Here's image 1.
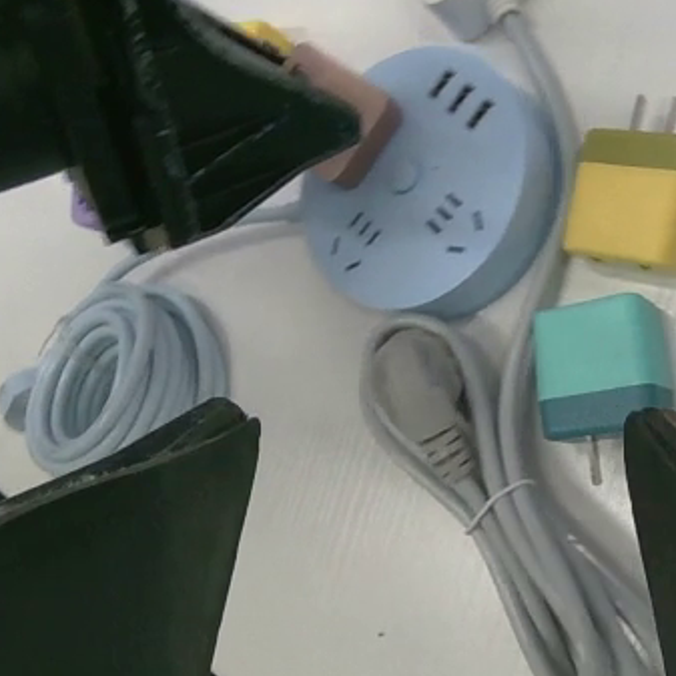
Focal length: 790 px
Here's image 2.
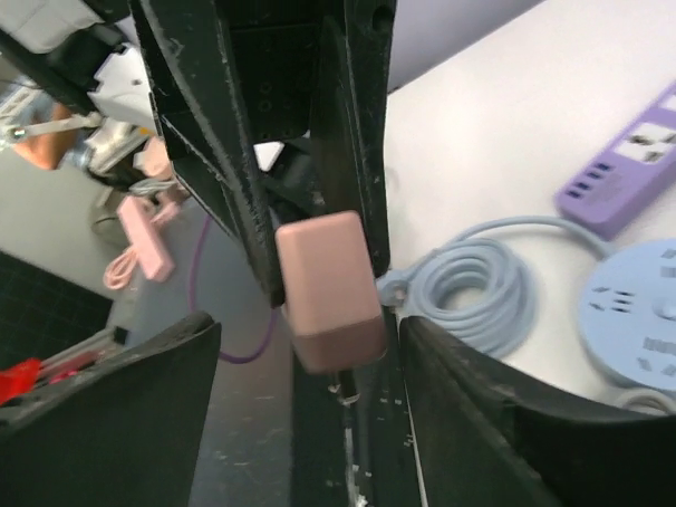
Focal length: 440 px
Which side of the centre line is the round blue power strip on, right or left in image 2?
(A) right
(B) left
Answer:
A
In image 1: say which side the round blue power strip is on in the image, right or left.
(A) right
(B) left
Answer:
A
